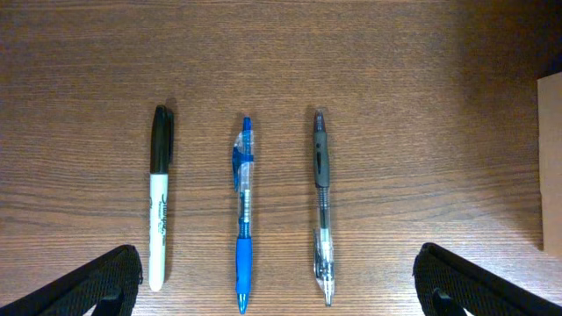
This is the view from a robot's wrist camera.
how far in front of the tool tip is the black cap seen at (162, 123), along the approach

Approx. 5.0in

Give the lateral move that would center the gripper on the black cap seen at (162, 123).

3.4in to the left

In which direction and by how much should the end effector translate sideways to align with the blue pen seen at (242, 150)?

1.1in to the left

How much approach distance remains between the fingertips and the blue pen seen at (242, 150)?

Approx. 4.7in

